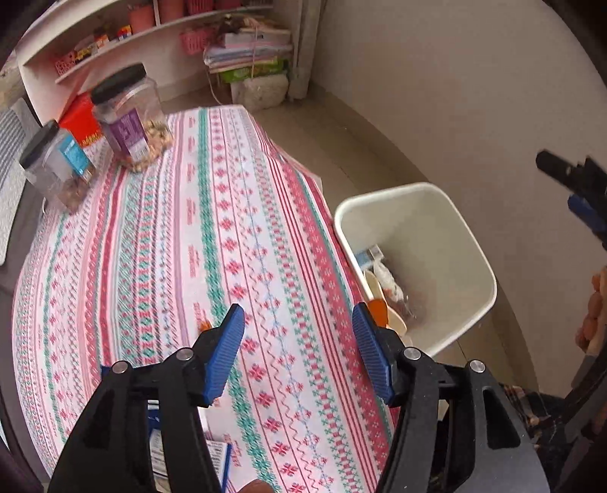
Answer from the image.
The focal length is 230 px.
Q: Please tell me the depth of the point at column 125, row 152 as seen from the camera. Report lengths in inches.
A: Approx. 10.3 in.
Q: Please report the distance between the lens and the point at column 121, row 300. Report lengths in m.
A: Approx. 0.219 m.
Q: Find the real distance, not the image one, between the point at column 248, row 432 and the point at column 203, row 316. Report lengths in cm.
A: Approx. 13.2 cm.
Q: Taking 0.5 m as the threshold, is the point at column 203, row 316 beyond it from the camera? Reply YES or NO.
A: NO.
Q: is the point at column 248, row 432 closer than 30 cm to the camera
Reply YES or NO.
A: YES.
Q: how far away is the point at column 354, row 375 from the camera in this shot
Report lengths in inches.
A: Approx. 8.2 in.
